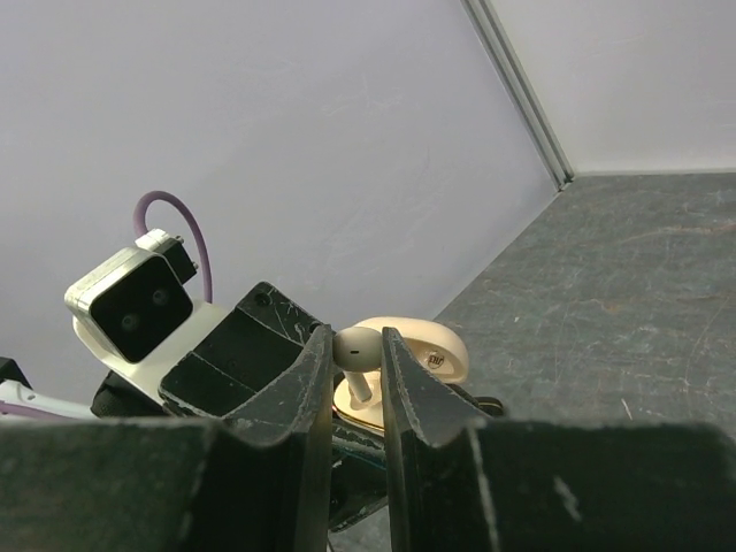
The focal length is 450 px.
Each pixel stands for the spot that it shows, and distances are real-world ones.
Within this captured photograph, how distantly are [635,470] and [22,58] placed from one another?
731 millimetres

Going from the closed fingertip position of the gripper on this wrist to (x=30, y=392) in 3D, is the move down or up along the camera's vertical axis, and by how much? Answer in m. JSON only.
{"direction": "down", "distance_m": 0.077}

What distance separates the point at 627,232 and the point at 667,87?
20.6 centimetres

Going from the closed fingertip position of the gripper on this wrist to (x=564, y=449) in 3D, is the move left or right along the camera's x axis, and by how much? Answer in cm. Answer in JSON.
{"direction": "right", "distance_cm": 1.6}

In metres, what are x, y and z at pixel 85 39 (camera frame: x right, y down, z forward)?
(-0.356, -0.301, 0.564)

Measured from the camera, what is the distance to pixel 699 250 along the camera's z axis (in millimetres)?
528

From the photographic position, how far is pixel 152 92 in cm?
60.4

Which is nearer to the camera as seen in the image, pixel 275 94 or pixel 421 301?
pixel 275 94

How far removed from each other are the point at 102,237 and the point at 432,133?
54.1 centimetres

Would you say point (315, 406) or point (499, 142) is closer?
point (315, 406)

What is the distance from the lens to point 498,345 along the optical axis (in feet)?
2.012

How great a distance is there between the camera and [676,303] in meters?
0.493

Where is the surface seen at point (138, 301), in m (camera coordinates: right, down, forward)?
(-0.105, 0.012, 0.207)

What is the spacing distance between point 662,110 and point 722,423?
0.468 meters

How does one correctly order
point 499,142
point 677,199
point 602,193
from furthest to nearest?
1. point 499,142
2. point 602,193
3. point 677,199

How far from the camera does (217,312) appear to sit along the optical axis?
23.8cm

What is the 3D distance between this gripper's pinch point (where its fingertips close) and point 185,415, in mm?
95

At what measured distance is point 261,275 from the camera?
2.328 feet

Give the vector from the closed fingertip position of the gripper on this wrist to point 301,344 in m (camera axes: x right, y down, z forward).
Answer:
(-0.028, 0.011, 0.060)

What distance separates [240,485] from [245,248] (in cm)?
67.7

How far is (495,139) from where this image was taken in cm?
82.7

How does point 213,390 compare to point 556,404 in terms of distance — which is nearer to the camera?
point 213,390

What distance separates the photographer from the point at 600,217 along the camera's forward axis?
689mm

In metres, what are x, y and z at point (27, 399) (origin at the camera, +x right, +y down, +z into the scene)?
(-0.278, 0.101, 0.364)

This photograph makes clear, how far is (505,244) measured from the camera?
0.806 metres

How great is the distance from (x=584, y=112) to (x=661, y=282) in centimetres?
36.3

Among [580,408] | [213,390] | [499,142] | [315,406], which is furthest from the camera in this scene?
[499,142]
